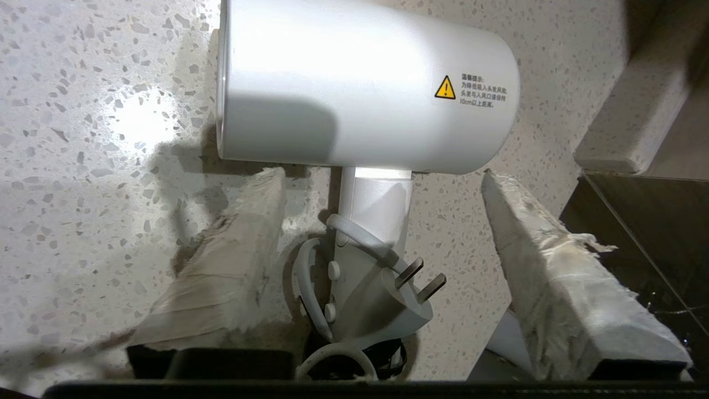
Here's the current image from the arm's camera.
1. Give the depth of point (209, 132) relative to the camera. In centimetres, please. A rough figure will do. Format: JSON
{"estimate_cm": 17}
